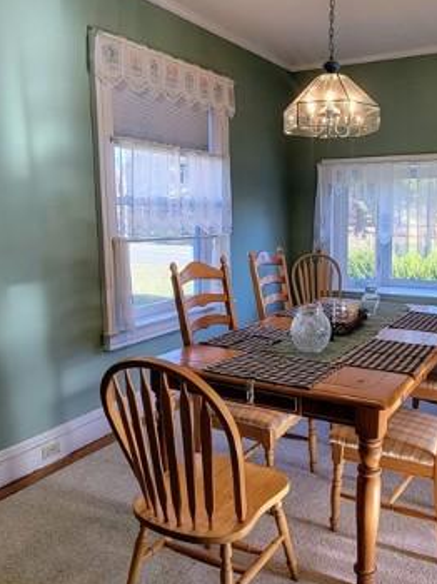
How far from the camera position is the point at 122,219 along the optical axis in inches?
124

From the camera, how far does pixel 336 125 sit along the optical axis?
2376 mm

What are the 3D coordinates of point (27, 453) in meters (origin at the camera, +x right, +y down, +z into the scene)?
(-0.91, 0.79, 2.77)

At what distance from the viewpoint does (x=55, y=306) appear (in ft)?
9.42

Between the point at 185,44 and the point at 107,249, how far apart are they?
1.53 m

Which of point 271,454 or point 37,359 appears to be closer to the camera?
point 271,454

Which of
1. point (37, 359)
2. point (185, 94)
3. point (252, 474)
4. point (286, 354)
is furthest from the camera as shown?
point (185, 94)

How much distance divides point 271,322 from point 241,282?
5.28 ft

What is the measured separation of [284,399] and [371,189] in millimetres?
3059

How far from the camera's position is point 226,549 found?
150 cm

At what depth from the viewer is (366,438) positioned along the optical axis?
1636mm

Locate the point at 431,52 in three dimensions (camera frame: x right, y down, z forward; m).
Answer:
(1.71, -1.92, 3.94)

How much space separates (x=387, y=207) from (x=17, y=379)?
309 centimetres

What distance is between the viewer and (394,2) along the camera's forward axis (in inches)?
123

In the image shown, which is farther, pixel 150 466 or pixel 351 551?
pixel 351 551

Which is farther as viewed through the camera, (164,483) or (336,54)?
(336,54)

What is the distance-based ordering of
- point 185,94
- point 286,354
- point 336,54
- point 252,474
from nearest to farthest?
point 252,474 → point 286,354 → point 185,94 → point 336,54

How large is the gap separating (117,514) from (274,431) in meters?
0.81

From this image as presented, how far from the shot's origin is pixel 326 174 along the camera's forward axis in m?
4.52

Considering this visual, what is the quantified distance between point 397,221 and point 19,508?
11.0ft

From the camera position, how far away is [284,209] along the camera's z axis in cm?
469

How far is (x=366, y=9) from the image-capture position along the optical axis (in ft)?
10.6

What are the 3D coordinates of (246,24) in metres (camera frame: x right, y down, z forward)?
(0.22, -1.90, 3.65)
